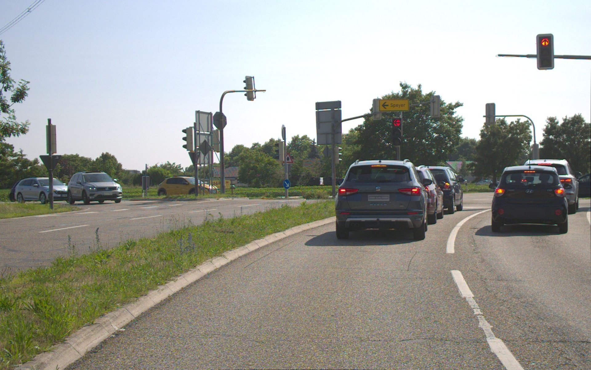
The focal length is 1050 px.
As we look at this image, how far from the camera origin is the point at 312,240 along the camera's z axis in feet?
66.6

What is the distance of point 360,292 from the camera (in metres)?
12.2

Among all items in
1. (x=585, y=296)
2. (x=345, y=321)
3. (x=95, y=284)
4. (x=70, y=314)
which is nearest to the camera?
(x=70, y=314)

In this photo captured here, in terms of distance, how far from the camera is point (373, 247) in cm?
1883

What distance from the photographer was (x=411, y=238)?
21.2 metres

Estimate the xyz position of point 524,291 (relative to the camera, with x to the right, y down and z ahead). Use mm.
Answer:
(2738, 1300, 12491)

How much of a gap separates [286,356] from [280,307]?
107 inches

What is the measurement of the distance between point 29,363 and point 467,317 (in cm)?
464

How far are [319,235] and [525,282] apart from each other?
8.87 m

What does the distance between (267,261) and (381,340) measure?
7227 millimetres

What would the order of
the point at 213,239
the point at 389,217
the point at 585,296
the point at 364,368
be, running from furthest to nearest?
the point at 389,217 > the point at 213,239 > the point at 585,296 > the point at 364,368

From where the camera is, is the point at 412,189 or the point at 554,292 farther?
the point at 412,189

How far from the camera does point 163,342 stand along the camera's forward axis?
8806 mm

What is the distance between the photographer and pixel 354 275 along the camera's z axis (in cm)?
1411

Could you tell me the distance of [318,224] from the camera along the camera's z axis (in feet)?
82.7

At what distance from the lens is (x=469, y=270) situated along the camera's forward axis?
15.0 meters

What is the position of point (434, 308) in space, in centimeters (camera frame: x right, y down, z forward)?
(147, 131, 1100)

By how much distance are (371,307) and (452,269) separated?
4.26 metres

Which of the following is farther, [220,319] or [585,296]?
[585,296]

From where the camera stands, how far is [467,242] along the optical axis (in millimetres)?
20029

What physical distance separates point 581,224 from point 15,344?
20.7m

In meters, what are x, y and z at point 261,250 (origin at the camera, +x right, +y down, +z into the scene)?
(-0.56, 1.19, 18.35)

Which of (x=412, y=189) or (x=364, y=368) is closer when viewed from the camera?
(x=364, y=368)
